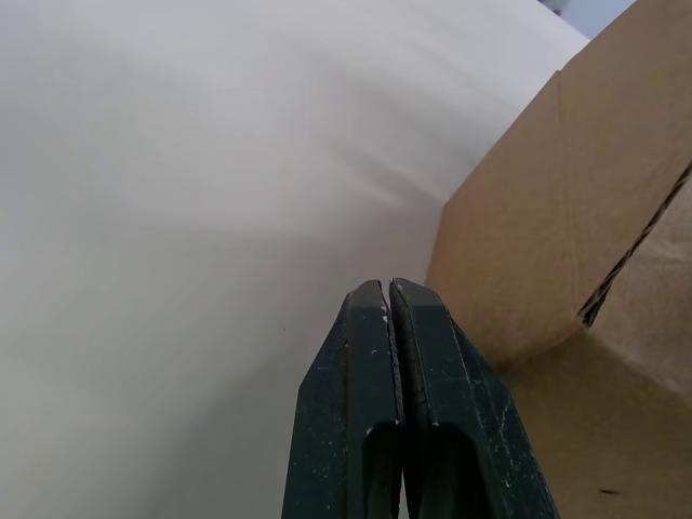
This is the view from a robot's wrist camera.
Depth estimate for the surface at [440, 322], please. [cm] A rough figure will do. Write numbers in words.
Seven centimetres.
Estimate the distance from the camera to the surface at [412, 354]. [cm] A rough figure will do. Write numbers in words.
Seven centimetres.
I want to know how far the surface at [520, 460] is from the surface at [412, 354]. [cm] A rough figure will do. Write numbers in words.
Two centimetres.
